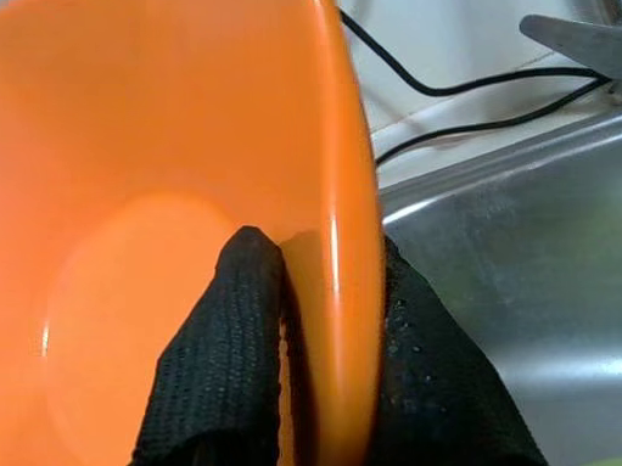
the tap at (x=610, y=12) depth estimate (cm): 30.7
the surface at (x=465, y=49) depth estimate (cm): 41.0
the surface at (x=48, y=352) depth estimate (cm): 16.2
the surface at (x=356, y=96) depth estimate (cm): 8.3
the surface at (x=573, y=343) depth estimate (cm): 36.2
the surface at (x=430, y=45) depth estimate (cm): 41.9
